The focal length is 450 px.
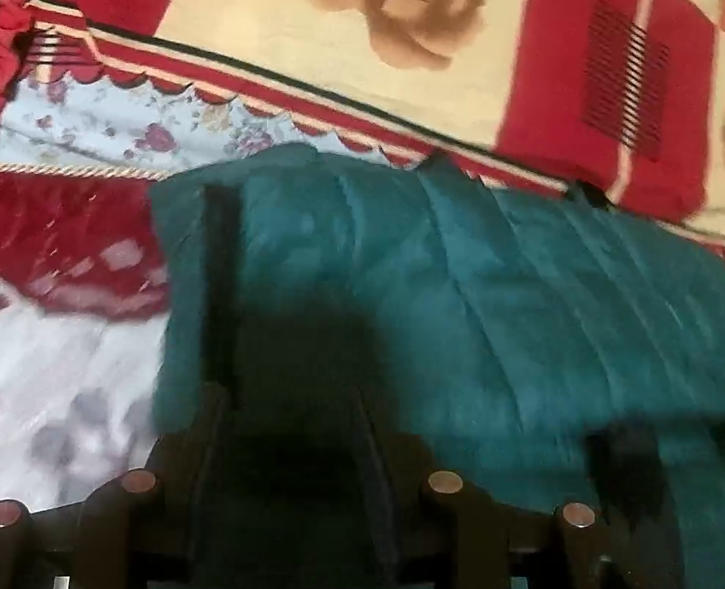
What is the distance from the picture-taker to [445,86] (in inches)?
12.90

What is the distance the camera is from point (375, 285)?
0.20 meters

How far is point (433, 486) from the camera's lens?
7.8 centimetres

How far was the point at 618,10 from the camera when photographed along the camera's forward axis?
329 mm

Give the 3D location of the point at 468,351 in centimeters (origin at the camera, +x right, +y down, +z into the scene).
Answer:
(4.6, 2.4, 19.2)

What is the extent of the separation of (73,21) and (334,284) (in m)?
0.29

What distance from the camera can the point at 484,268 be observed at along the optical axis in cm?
21.8

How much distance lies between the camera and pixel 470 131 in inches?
13.48

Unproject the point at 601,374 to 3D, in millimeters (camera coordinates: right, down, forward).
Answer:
(120, 39, 201)

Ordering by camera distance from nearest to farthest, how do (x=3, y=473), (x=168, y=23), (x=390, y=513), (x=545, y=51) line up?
1. (x=390, y=513)
2. (x=3, y=473)
3. (x=168, y=23)
4. (x=545, y=51)

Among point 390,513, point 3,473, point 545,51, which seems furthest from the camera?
point 545,51

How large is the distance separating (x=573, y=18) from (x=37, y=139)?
47.6 centimetres

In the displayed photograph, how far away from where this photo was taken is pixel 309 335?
183mm

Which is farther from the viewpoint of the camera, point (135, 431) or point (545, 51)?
point (545, 51)

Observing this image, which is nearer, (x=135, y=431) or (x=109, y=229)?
(x=135, y=431)

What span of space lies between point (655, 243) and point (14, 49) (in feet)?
1.65

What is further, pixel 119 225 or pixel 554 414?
pixel 119 225

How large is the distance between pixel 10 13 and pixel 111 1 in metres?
0.09

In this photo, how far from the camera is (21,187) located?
0.870ft

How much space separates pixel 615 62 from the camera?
348 millimetres

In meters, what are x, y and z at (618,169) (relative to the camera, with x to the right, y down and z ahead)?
(0.251, -0.117, 0.378)

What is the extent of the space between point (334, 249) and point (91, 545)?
0.16 m
